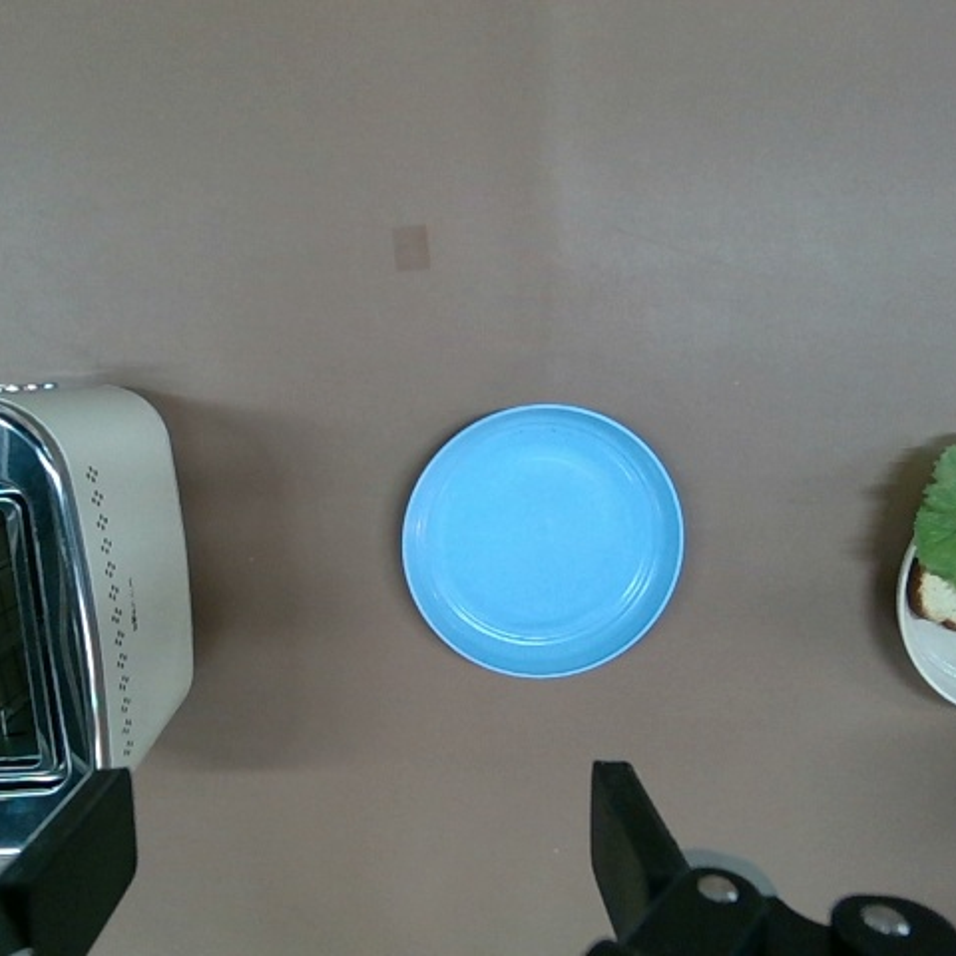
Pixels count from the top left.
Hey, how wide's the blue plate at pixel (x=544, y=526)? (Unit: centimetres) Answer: 19.9 centimetres, roughly.
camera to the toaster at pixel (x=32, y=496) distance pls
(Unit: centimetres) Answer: 37.8 centimetres from the camera.
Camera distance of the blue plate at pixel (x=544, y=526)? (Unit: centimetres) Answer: That's 56.1 centimetres.
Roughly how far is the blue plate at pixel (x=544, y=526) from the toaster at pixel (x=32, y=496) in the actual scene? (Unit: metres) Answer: Best guess: 0.337 metres.
